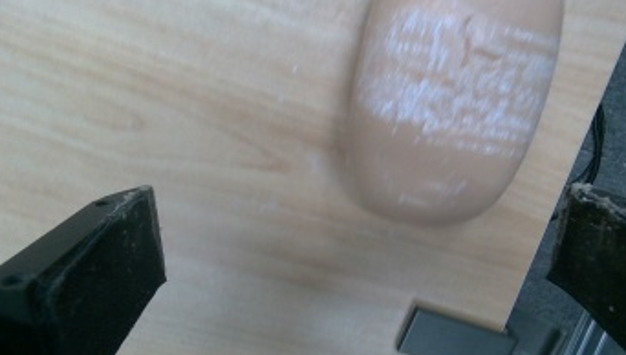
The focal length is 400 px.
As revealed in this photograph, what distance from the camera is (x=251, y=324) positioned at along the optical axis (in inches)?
6.11

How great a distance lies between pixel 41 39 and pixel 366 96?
0.351ft

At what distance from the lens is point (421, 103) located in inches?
4.35

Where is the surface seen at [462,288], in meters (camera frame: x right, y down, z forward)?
(0.058, 0.043, 0.150)

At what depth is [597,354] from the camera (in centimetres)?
89.5

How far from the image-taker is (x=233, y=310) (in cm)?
15.4

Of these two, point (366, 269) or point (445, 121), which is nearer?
point (445, 121)

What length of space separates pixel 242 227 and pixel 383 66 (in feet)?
0.249

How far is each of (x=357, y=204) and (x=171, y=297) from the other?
0.261 ft

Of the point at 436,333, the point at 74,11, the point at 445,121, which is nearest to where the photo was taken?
the point at 445,121

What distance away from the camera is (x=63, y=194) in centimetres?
14.5

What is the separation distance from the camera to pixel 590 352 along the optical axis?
0.893m

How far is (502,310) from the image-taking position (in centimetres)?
15.2

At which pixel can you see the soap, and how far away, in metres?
[454,96], 0.109 metres

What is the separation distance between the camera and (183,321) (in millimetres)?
156

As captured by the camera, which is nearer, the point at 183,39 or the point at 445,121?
the point at 445,121

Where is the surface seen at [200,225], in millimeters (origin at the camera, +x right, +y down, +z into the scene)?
(-41, 18, 147)

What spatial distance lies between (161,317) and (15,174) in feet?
0.238
